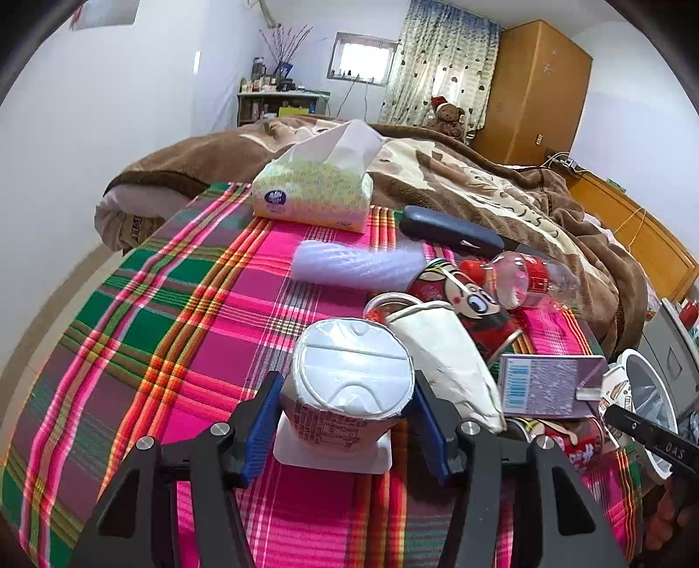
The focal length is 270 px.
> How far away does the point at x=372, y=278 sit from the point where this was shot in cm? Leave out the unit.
21
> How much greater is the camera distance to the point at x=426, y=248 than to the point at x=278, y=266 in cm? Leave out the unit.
7
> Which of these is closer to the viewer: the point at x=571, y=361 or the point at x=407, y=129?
point at x=571, y=361
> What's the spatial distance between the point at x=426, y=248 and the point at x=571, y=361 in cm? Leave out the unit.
22
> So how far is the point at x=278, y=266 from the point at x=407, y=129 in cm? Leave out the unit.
143
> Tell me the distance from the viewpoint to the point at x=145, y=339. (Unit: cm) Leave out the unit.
15
